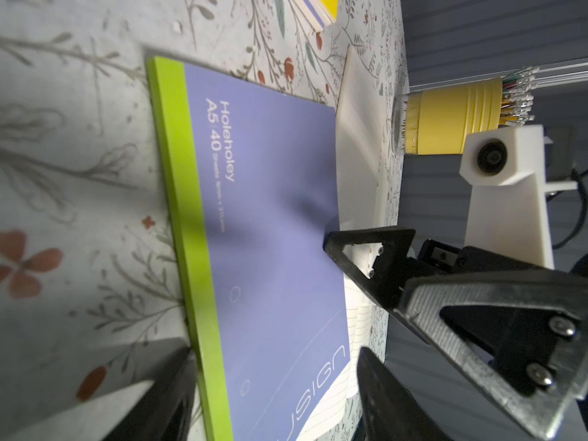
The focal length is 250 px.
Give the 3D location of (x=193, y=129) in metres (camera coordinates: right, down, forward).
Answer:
(-0.036, -0.030, 0.084)

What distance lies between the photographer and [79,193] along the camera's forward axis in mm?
58

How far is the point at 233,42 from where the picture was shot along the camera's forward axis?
0.334 feet

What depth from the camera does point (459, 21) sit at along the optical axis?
1.815ft

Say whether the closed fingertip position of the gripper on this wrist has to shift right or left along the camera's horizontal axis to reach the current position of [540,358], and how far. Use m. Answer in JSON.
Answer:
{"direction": "right", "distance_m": 0.108}

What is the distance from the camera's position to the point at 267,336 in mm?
134

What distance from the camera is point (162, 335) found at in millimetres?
82

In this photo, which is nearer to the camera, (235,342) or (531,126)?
(235,342)

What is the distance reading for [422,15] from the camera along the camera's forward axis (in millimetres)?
547

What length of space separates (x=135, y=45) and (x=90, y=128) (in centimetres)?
2.7

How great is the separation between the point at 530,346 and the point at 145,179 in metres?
0.162

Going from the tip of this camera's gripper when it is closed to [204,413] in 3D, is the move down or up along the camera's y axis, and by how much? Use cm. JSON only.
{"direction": "down", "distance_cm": 2.6}

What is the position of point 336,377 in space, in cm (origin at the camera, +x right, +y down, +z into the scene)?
(4.0, 14.4, 24.6)

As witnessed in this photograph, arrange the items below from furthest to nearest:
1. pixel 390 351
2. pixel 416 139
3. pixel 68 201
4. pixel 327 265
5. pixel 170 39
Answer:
pixel 390 351
pixel 416 139
pixel 327 265
pixel 170 39
pixel 68 201

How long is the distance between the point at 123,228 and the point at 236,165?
0.166ft

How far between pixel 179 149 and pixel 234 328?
2.97 inches

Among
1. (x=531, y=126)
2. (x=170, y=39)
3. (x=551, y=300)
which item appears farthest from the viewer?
(x=531, y=126)

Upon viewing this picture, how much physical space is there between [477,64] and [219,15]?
31.88 inches

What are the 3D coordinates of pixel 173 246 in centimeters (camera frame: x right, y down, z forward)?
(-4.2, 0.8, 8.3)

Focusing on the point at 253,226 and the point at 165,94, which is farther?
the point at 253,226

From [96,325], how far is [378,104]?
403mm

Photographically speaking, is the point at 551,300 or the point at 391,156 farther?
the point at 391,156

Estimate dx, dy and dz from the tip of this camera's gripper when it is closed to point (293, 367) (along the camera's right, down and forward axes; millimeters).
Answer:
(6, 41, 70)

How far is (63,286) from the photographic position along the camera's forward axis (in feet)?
0.186

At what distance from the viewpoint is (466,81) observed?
28.34 inches

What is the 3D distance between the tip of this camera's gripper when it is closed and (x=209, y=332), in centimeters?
2.8

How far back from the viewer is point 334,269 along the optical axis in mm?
219
